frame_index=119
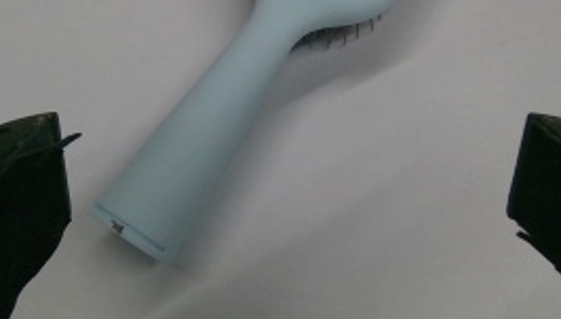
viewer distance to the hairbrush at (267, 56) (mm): 165
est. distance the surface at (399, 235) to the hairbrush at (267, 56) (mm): 83
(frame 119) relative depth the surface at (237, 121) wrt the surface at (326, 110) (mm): -35
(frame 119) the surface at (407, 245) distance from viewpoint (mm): 174
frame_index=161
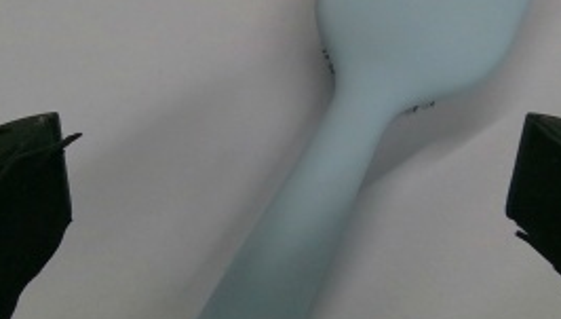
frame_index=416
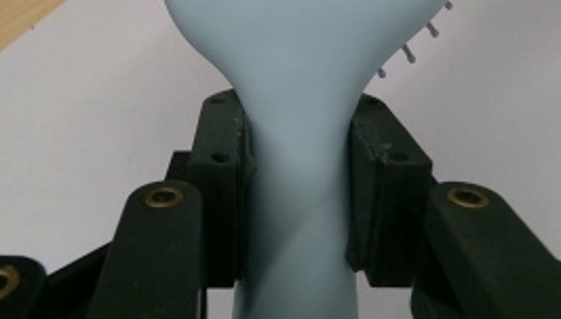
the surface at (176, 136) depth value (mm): 235
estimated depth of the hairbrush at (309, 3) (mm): 87
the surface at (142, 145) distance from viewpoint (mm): 238
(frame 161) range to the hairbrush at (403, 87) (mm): 155
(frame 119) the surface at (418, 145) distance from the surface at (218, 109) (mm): 86
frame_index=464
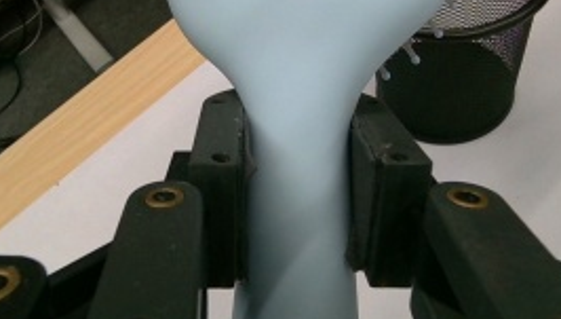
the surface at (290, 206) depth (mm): 93
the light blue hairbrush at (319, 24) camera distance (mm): 88
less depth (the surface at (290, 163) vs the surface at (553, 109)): surface at (290, 163)
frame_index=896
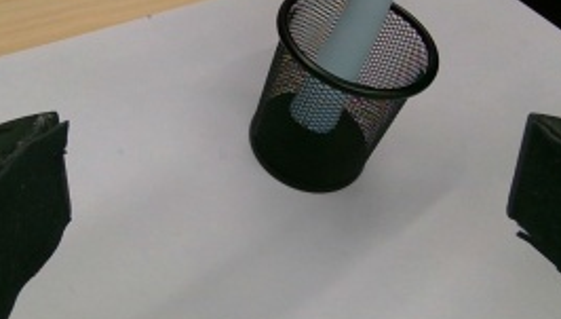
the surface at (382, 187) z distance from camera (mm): 316
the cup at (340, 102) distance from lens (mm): 231
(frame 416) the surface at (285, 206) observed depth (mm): 93
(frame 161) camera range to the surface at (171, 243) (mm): 171
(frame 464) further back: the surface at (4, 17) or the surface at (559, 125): surface at (4, 17)
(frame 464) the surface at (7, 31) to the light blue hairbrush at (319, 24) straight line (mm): 1881
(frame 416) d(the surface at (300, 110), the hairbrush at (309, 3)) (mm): 21
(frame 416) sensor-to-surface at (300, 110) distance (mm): 92
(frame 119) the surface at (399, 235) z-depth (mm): 175
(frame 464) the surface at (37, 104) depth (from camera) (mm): 1364
